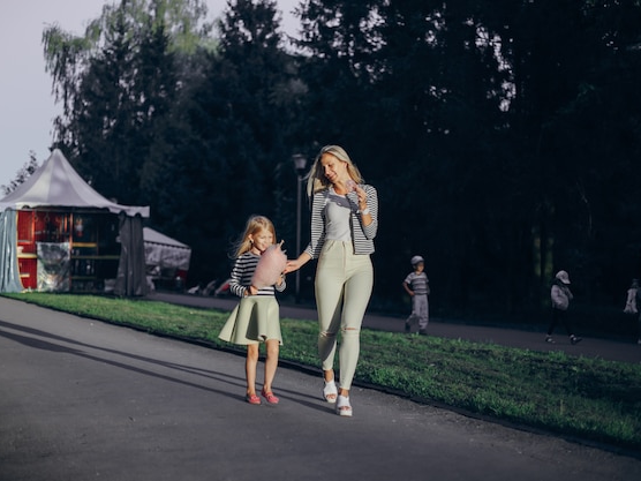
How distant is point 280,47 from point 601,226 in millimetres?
27387

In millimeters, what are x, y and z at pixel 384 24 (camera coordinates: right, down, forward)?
(2039, -6872, 27932)

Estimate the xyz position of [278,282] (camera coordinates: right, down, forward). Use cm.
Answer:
(-35, 34, 727)

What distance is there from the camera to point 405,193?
25625mm

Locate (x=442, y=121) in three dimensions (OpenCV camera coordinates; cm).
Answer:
(336, -328, 2421)

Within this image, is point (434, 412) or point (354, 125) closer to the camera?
point (434, 412)

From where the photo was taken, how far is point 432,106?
25635 mm

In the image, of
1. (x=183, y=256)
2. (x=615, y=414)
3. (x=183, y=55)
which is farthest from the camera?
(x=183, y=55)

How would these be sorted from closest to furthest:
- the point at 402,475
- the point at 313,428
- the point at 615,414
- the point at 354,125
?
the point at 402,475
the point at 313,428
the point at 615,414
the point at 354,125

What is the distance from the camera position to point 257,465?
16.5 ft

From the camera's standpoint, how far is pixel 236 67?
48667 mm

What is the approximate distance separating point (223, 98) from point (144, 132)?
455 inches

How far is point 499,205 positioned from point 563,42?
4.68m

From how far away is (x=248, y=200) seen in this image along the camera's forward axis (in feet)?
149

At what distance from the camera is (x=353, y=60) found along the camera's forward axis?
101 ft

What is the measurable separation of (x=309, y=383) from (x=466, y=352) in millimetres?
4455

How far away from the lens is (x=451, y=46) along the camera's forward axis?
80.1 ft

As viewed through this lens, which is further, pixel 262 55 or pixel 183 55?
pixel 183 55

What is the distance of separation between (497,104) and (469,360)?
14.9 metres

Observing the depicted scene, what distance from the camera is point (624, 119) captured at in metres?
21.4

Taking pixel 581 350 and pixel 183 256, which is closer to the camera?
pixel 581 350

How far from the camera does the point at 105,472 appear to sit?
485cm

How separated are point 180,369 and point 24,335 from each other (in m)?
4.59
